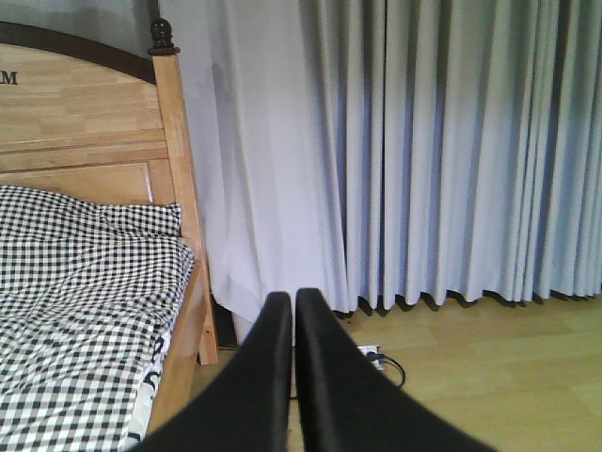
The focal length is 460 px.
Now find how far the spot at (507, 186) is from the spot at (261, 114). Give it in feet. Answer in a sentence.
The Euclidean distance from the spot at (261, 114) to the spot at (507, 186) measures 3.1 ft.
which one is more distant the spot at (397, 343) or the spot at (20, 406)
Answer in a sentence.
From the camera's viewpoint, the farther of the spot at (397, 343) and the spot at (20, 406) is the spot at (397, 343).
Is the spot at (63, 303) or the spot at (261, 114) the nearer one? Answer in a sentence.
Between the spot at (63, 303) and the spot at (261, 114), the lens is nearest to the spot at (63, 303).
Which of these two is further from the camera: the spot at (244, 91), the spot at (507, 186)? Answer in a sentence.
Seen from the camera, of the spot at (244, 91) and the spot at (507, 186) the further one is the spot at (507, 186).
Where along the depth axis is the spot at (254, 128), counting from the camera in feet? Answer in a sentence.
The distance from the camera to the spot at (254, 128) is 4.9 ft.
